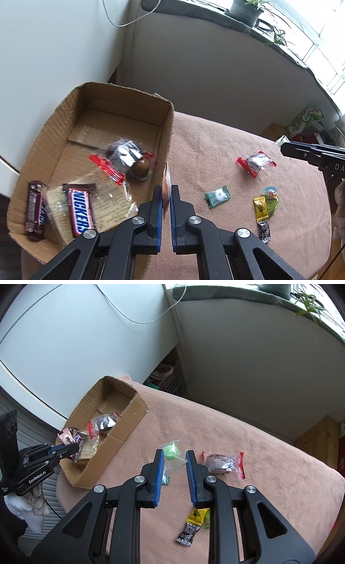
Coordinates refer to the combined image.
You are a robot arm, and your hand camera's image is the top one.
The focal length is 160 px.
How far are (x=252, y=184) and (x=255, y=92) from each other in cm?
62.3

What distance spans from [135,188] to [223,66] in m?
0.64

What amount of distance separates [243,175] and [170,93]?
601 mm

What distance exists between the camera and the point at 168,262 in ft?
0.54

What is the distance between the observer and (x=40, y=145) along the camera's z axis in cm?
15.2

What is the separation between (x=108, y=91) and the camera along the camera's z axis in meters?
0.23

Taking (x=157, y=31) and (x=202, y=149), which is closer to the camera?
(x=202, y=149)

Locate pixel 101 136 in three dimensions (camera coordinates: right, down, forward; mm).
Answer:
(-115, -8, 237)

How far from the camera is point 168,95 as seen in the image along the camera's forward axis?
79.2 centimetres

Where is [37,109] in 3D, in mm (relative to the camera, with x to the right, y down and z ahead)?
(-202, -50, 168)

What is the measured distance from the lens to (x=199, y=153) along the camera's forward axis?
0.28 metres

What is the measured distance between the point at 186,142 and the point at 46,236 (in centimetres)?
28.0

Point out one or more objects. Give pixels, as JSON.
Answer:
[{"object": "pink snack packet", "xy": [166, 188]}]

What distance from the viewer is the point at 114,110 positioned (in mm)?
266

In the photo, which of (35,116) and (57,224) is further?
(35,116)

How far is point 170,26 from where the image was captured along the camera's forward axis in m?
0.49

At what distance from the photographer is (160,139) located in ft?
0.87

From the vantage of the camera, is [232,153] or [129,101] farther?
[232,153]
